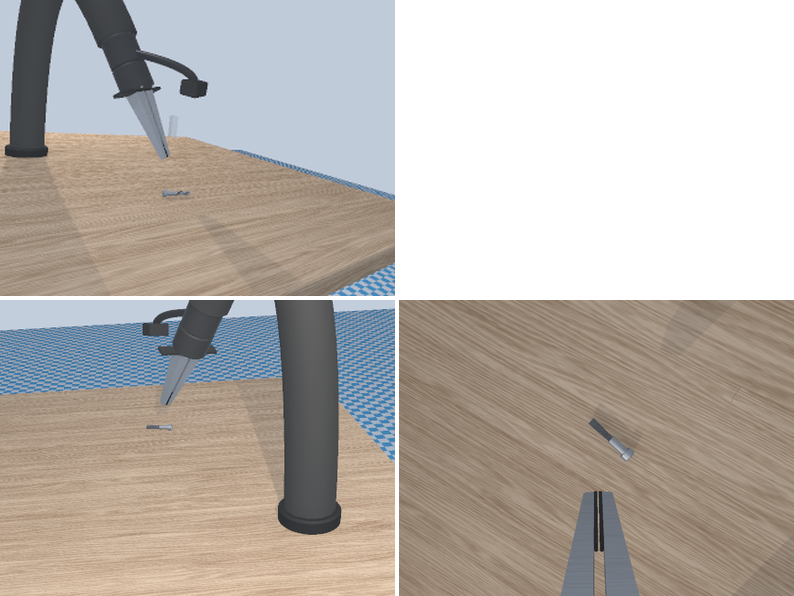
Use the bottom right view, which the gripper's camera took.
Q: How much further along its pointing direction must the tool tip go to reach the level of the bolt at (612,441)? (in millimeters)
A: ~61 millimeters
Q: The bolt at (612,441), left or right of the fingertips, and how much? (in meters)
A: Right: 0.014 meters
